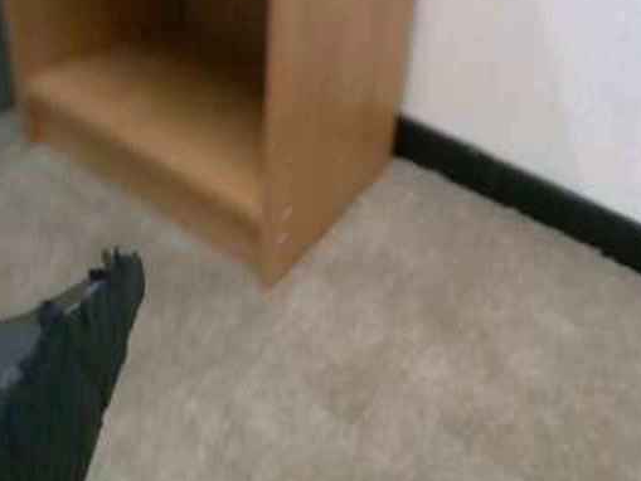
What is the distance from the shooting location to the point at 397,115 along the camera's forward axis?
88.5 cm

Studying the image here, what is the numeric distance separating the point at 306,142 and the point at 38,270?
0.979 ft

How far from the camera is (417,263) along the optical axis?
2.366ft

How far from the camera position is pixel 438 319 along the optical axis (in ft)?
2.155

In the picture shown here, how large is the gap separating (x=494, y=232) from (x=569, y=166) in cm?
11.6

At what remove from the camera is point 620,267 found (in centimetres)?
75.1

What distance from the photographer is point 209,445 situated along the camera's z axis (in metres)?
0.518

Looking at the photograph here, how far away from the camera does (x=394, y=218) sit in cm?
78.6

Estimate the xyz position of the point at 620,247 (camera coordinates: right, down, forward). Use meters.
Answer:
(0.383, 0.007, 0.757)

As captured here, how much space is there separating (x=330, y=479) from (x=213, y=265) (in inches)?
10.14

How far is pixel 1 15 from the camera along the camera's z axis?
2.699 ft

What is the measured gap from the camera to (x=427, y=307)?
66.9 cm

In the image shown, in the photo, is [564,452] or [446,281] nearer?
[564,452]

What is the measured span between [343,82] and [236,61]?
0.282 metres

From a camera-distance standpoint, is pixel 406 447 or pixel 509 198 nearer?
pixel 406 447

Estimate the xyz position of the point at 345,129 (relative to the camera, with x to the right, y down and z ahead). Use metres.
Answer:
(0.032, -0.098, 0.730)

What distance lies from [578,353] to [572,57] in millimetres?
273

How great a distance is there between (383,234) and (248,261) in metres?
0.174

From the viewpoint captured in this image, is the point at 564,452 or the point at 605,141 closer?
the point at 564,452

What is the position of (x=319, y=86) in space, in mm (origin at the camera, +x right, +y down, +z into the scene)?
(1, -121, 650)

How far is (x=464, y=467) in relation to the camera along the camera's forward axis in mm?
524
